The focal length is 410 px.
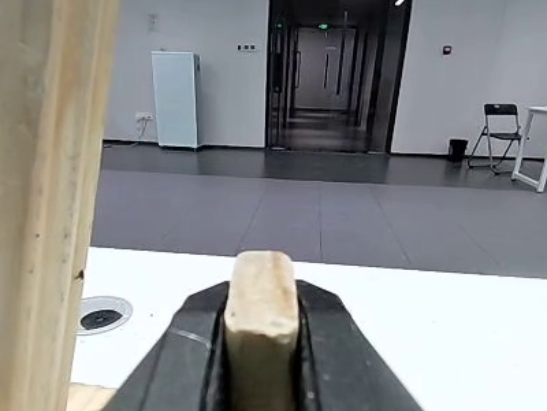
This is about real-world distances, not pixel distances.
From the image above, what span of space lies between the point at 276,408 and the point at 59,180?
0.115m

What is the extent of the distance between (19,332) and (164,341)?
0.110 meters

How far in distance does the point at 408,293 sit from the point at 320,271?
0.281 ft

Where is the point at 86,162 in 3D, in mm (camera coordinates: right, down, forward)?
(-69, -15, 156)

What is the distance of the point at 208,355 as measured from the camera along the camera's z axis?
0.060 m

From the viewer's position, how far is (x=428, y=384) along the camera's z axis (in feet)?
0.855

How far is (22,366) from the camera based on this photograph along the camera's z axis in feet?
0.476

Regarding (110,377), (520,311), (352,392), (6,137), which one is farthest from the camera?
(520,311)

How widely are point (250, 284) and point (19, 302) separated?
10.6cm

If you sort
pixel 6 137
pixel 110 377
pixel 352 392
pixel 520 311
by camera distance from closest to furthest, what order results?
pixel 352 392, pixel 6 137, pixel 110 377, pixel 520 311

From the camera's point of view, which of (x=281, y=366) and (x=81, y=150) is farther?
(x=81, y=150)

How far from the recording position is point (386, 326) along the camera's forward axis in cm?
32.2

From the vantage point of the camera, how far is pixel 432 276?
16.29 inches

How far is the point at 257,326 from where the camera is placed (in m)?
0.064

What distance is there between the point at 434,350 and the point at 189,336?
0.921 feet

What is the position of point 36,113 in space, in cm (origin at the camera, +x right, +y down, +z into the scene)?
(-7.2, -2.8, 13.1)

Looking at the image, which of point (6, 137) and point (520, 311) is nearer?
point (6, 137)

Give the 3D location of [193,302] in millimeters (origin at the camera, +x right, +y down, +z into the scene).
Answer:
(-15, 18, 74)

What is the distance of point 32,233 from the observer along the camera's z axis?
13.8 centimetres

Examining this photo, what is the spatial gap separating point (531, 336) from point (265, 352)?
330mm

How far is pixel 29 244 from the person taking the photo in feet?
0.453

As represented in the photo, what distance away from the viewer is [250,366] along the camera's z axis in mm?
64
